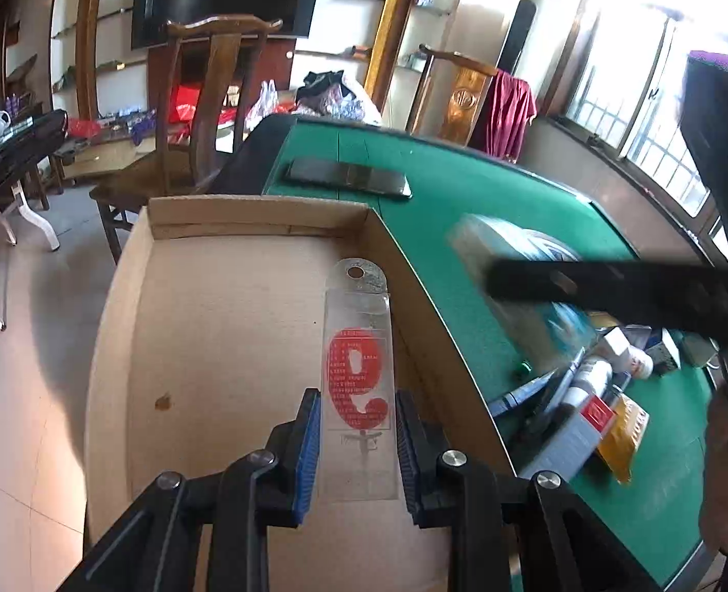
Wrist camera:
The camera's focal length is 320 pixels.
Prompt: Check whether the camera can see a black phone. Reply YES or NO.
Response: YES.

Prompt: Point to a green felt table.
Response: 490,193

